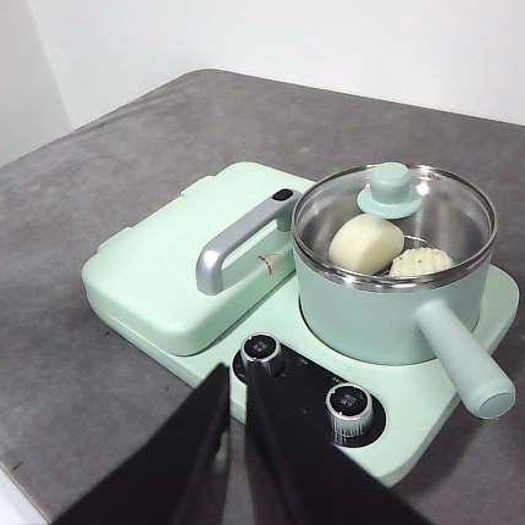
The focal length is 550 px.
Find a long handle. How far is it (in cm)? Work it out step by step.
Position in the image: (485, 387)
Opposite edges: (421, 309), (503, 412)
Span in the image = √((503 - 421)² + (412 - 309)²) = 132 px
Real span ≈ 8.5 cm
Depth = focal length × real span / span in the image = 550 × 8.5 / 132 = 35.4 cm
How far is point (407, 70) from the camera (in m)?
0.877
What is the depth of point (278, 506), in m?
0.081
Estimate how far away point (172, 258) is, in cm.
53.3
